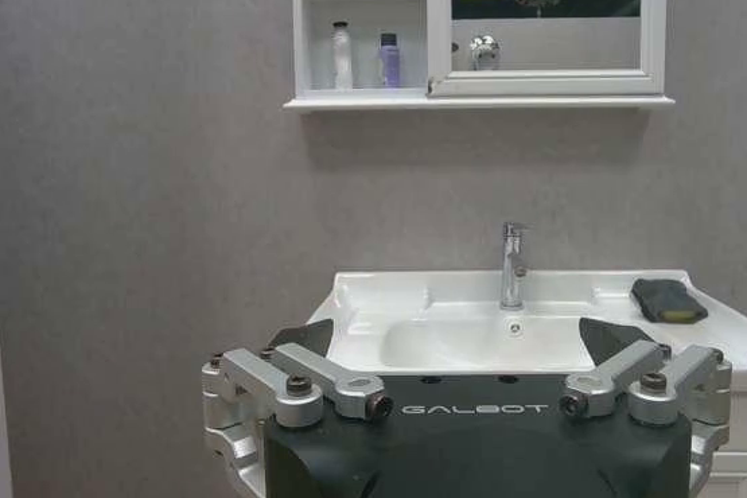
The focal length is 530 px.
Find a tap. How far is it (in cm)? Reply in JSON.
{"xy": [513, 230], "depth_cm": 112.7}
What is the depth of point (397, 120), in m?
1.20
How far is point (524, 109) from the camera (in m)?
1.19
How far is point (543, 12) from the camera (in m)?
1.09
